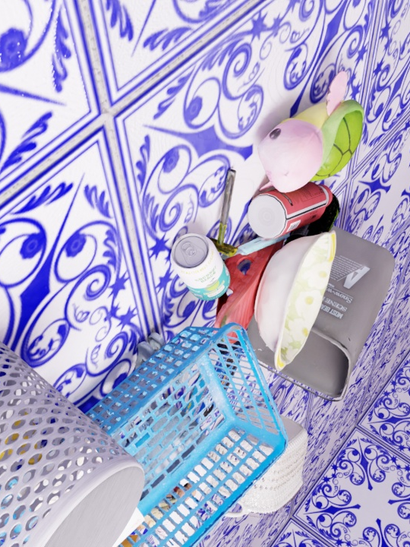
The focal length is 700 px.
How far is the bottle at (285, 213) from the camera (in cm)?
98.8
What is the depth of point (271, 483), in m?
1.30
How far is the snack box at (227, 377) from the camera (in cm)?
114.4
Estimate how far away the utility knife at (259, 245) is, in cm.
92.6
